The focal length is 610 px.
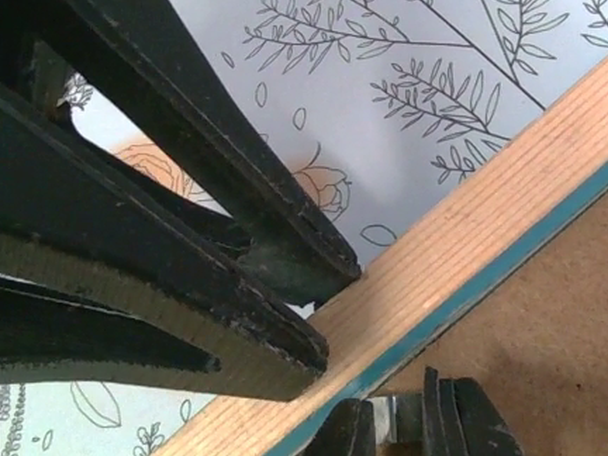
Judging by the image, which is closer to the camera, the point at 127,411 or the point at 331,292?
the point at 331,292

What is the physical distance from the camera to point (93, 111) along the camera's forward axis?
0.190m

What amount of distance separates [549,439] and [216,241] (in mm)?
65

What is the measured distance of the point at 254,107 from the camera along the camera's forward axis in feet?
0.520

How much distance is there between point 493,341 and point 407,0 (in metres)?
0.089

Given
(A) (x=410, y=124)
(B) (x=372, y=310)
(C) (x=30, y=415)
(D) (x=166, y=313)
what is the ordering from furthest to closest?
(C) (x=30, y=415) > (A) (x=410, y=124) > (B) (x=372, y=310) > (D) (x=166, y=313)

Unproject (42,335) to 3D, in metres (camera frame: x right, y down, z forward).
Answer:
(-0.038, 0.016, 0.096)

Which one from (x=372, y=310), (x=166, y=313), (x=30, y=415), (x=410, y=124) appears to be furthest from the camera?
(x=30, y=415)

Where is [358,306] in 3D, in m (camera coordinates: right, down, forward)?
(0.009, 0.013, 0.102)

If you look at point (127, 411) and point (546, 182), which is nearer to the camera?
point (546, 182)

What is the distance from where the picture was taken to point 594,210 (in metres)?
0.096

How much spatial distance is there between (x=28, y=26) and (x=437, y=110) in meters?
0.079

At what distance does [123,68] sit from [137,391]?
84mm

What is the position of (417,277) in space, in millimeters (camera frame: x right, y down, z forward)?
(19, 8, 98)

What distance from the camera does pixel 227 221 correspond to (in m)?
0.113

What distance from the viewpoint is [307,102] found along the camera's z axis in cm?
15.0

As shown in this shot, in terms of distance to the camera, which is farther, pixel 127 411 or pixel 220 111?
pixel 127 411

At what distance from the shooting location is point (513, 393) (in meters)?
0.094

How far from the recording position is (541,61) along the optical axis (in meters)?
0.122

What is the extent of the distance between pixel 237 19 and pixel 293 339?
0.376 ft

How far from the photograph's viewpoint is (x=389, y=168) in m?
0.132

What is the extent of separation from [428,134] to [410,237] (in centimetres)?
3.7

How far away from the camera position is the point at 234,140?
95 millimetres
